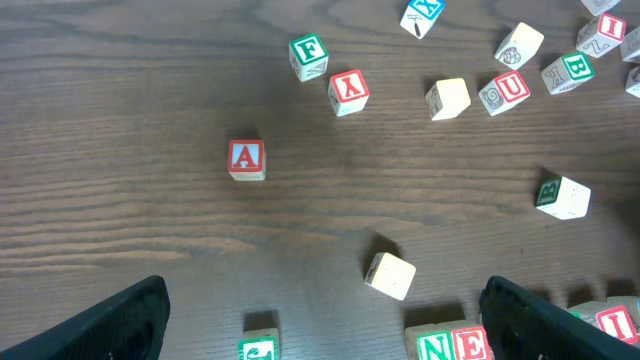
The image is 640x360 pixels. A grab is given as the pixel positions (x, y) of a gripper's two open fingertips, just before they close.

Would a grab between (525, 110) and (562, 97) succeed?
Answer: No

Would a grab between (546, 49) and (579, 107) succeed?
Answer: Yes

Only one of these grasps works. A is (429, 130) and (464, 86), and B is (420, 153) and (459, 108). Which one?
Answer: A

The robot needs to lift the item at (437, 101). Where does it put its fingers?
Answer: [[416, 120], [470, 92]]

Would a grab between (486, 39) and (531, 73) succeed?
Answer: Yes

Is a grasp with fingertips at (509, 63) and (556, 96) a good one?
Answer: No

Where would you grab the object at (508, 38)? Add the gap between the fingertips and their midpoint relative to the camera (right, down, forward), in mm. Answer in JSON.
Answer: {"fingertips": [[491, 38], [532, 64]], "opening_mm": 54, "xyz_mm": [215, -146, 365]}

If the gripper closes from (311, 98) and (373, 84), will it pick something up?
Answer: Yes

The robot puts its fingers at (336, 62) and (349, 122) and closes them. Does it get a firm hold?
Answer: No

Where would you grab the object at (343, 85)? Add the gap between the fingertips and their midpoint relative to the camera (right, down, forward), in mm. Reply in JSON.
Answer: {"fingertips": [[320, 107], [369, 89]], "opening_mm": 56, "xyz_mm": [24, -84, 333]}

